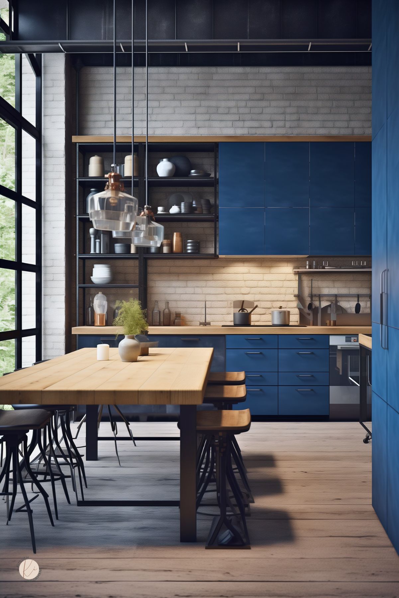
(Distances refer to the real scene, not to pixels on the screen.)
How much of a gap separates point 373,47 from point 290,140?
2.64 meters

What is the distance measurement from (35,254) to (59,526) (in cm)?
349

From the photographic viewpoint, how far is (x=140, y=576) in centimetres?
235

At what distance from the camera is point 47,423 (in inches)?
125

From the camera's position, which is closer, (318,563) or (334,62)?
(318,563)

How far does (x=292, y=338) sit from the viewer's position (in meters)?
5.49

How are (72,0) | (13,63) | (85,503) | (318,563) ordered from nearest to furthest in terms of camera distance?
(318,563) → (85,503) → (72,0) → (13,63)

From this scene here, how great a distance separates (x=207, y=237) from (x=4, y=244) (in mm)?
2276

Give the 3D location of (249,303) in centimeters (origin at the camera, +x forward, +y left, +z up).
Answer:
(613, -60, -5)

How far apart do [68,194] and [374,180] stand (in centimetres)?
381

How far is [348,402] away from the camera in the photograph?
5.50 m

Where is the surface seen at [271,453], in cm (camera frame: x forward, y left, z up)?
(431, -60, -130)

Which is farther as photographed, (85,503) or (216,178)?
(216,178)

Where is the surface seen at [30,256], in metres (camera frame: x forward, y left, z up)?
(5.68, 1.87, 0.47)

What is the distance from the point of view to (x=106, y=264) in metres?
6.05

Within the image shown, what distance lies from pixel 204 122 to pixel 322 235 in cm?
196

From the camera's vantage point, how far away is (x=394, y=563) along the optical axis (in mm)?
2465

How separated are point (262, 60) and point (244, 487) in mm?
4880

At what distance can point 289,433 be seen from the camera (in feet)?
16.4

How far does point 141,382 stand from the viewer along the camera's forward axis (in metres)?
2.59

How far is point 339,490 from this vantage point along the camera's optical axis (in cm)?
344

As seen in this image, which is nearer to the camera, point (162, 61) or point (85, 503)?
point (85, 503)

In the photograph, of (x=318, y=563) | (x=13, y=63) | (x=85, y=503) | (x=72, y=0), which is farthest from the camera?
(x=13, y=63)
